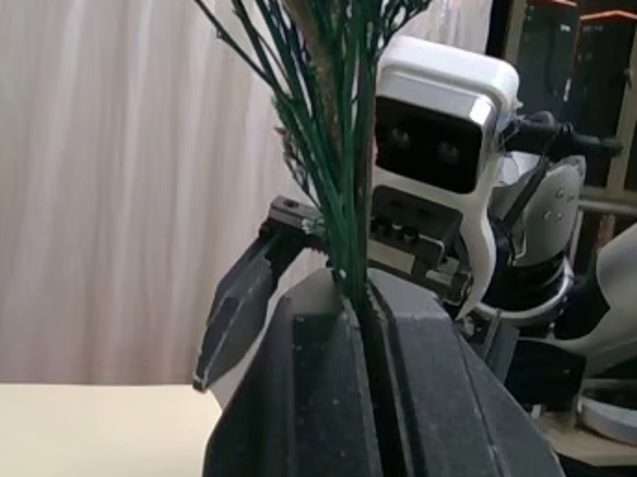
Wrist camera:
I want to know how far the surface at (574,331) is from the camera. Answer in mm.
404 millimetres.
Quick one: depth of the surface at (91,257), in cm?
130.3 centimetres.
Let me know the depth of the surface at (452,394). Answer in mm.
69 millimetres.
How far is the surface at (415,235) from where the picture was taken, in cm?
24.9 centimetres.
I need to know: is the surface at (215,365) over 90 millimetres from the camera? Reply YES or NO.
YES.
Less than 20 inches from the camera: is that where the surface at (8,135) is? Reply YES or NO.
NO.
